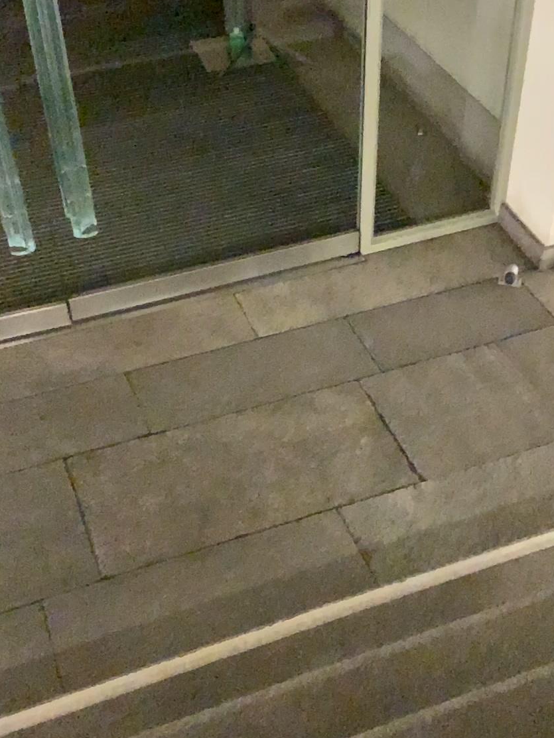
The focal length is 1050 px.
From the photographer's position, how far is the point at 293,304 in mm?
4262

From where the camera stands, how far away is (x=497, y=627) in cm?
271

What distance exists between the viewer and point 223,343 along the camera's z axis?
408cm

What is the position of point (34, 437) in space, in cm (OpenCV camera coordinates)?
(-85, 24, 372)

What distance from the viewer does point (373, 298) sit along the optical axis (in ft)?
14.0

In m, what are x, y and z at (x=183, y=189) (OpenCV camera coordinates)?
(-0.43, -0.84, 4.97)

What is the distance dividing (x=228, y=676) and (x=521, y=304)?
7.01 ft

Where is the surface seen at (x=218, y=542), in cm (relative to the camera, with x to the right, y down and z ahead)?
(-18, 55, 335)

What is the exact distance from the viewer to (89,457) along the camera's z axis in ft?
11.9

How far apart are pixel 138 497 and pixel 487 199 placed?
7.38 ft

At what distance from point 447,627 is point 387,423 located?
1.06 meters

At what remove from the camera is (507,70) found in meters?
4.38

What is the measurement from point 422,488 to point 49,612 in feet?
4.08

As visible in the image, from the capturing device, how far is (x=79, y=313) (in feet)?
13.8

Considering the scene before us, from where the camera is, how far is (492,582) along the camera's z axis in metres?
2.98

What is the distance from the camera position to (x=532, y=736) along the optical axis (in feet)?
7.32
